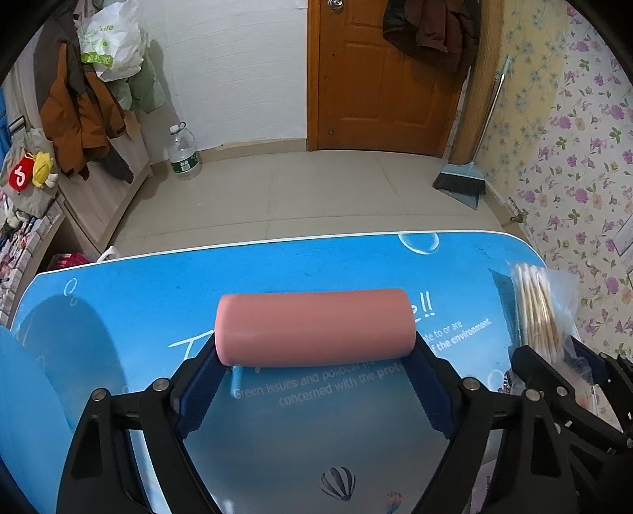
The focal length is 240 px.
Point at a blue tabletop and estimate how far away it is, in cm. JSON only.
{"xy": [119, 301], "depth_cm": 13.1}
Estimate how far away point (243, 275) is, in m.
0.147
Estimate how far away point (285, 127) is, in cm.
119.4
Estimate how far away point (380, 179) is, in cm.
116.8
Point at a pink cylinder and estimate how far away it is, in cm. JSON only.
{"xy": [317, 326], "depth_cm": 9.3}
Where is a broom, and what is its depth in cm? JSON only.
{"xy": [461, 182], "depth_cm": 105.4}
